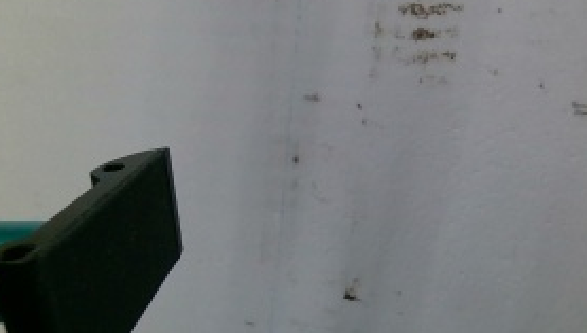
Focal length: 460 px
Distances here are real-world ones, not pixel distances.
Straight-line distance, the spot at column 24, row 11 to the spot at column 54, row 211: 0.11 metres.
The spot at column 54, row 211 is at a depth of 0.27 metres.
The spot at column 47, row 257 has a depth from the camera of 0.07 metres.
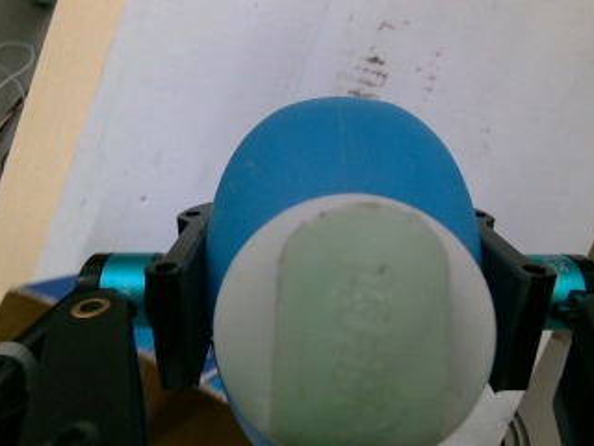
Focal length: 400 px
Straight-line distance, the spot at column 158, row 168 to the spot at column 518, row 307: 0.38 metres.
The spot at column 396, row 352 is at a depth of 0.06 metres.
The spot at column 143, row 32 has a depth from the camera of 0.41 metres.
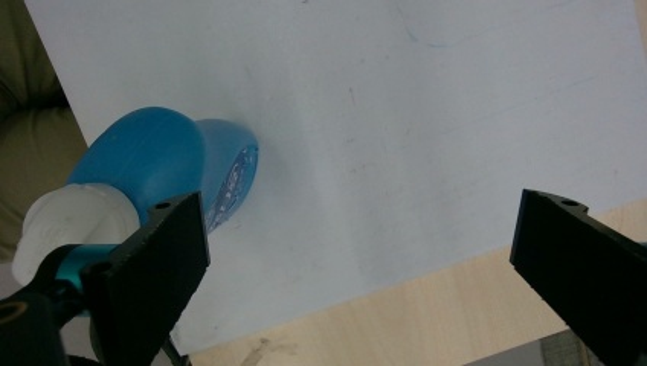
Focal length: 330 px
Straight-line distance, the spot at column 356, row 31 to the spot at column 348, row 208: 0.16 metres.
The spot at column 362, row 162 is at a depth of 0.30 metres.
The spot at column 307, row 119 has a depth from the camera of 0.30 metres.
